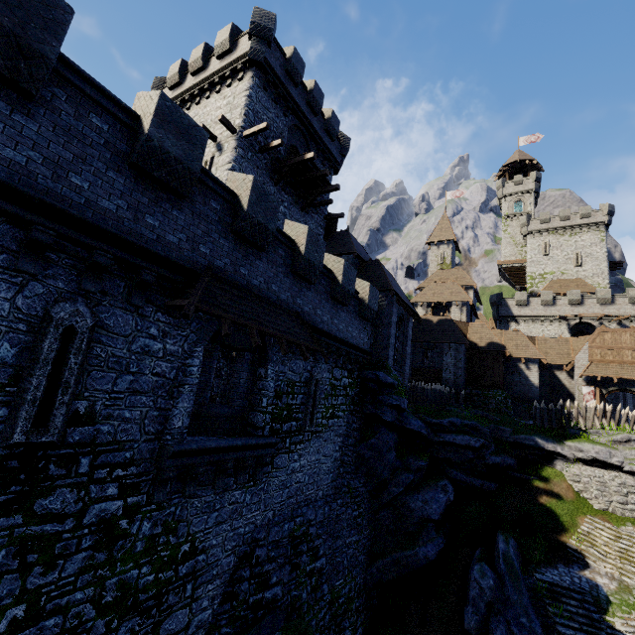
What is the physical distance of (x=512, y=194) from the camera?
58000mm

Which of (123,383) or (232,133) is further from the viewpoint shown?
(232,133)

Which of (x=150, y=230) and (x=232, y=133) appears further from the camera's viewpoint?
(x=232, y=133)

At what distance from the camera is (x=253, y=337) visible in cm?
892

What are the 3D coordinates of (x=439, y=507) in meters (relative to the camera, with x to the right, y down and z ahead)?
(6.73, 10.52, 17.58)

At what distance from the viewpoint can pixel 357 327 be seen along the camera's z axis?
16.6 m

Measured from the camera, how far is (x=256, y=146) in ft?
61.7

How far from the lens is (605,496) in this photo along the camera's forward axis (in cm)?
1997

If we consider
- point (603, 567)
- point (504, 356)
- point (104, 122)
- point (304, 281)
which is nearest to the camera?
point (104, 122)

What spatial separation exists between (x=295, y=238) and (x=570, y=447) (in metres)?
23.7

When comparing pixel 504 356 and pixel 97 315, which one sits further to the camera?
pixel 504 356

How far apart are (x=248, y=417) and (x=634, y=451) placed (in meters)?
25.2

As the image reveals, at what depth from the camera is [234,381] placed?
35.0 ft

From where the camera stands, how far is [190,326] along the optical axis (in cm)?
864

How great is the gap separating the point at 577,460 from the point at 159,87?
3980 centimetres

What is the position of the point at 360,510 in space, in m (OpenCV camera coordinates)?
(2.23, 9.99, 16.44)

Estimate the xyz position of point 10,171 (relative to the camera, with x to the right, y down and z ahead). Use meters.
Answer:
(-5.11, -2.43, 5.28)

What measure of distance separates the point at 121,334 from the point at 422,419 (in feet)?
62.8

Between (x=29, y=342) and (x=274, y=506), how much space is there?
9.39m

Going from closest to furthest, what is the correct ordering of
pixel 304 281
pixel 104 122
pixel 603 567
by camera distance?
pixel 104 122 → pixel 304 281 → pixel 603 567

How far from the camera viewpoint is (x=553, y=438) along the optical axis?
22.4 m

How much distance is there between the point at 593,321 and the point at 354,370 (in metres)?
41.7

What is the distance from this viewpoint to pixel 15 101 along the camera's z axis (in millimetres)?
5336
